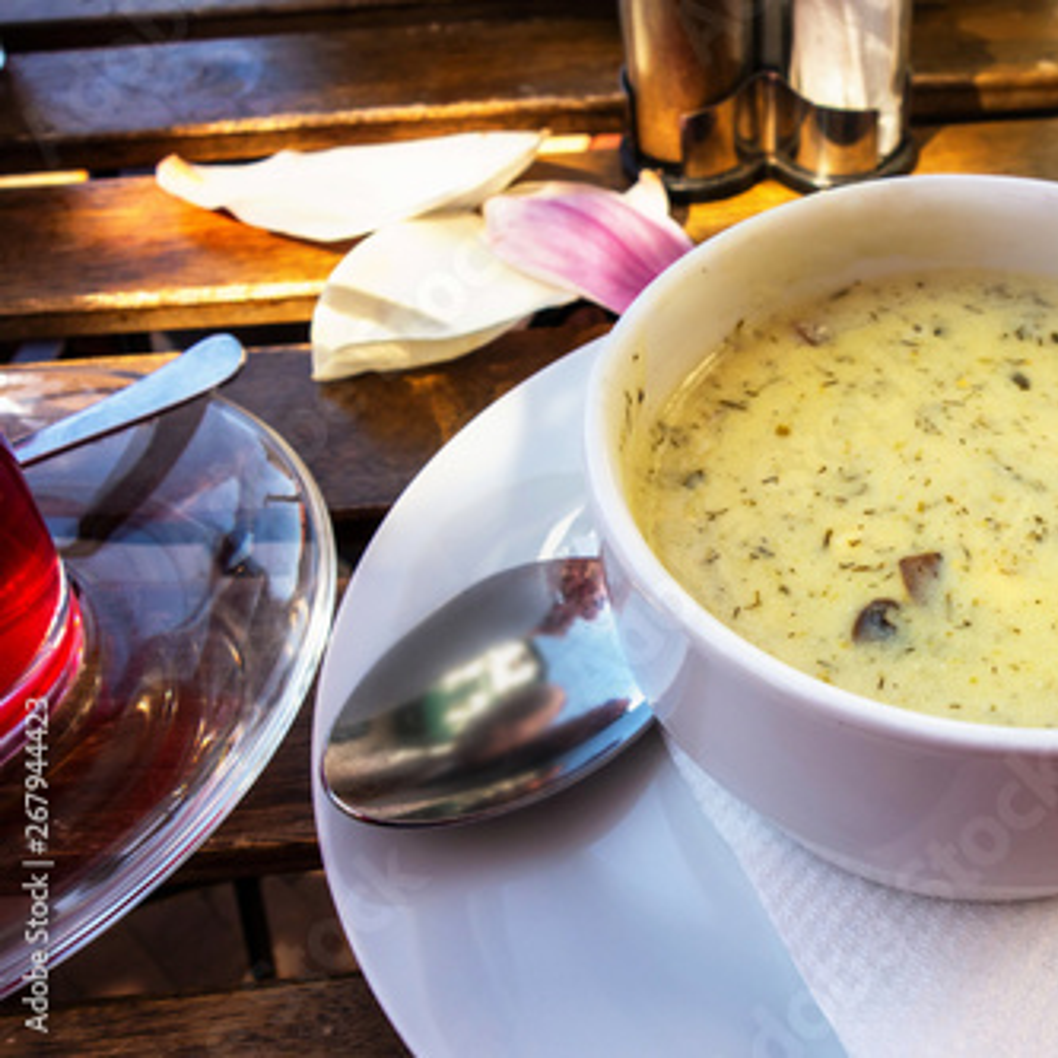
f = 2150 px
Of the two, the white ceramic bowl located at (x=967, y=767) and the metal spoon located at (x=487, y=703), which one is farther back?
That's the metal spoon.
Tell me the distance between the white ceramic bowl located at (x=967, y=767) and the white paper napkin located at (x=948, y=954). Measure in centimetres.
It's about 4.3 centimeters.
